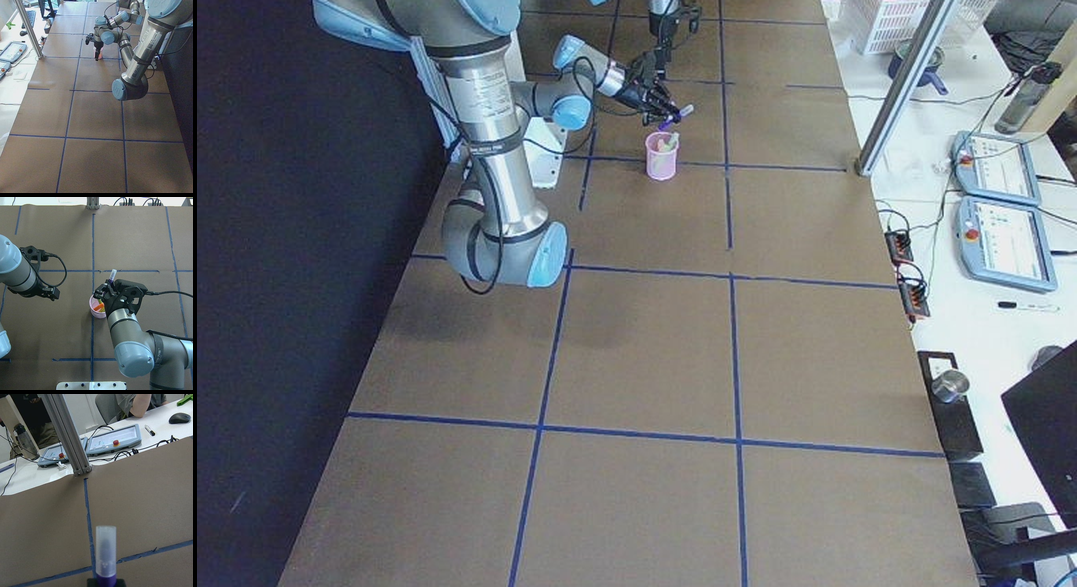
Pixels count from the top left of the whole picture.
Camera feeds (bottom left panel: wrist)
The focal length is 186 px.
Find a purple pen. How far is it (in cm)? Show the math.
Location: (105, 555)
Edge pixels: (95, 556), (116, 556)
Size in pixels = 116 - 95 = 21 px
True size ≈ 1.5 cm
Distance = focal length · true size / size in pixels = 186 · 1.5 / 21 = 13.3 cm
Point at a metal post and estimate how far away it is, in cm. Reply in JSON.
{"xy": [65, 434], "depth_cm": 59.8}
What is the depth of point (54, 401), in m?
0.54
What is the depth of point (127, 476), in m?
0.60
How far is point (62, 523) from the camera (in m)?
0.53
